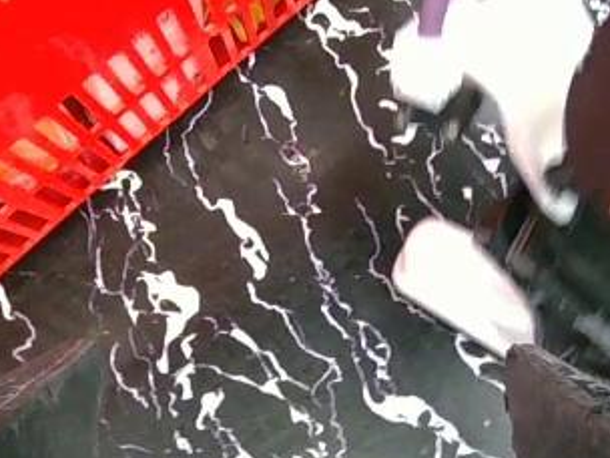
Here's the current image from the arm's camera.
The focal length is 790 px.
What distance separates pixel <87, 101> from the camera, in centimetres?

37.1 centimetres

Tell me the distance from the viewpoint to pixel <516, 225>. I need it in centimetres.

26.8 centimetres

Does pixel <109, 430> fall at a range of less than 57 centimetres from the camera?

yep

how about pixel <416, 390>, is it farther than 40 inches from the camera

nope

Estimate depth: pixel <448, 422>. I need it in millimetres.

401 millimetres

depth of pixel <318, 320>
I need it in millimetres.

425 millimetres

